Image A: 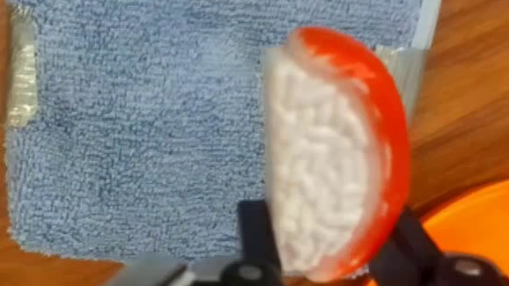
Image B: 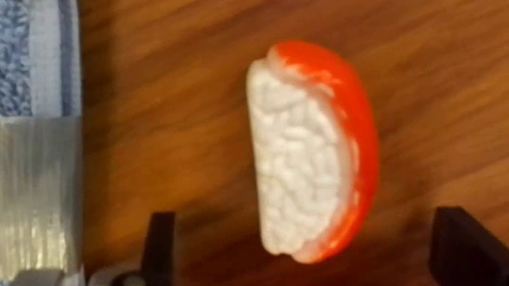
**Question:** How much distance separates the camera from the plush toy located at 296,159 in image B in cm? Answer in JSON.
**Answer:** {"result_cm": 14}

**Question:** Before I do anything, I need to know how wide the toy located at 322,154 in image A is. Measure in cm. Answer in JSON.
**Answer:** {"result_cm": 3}

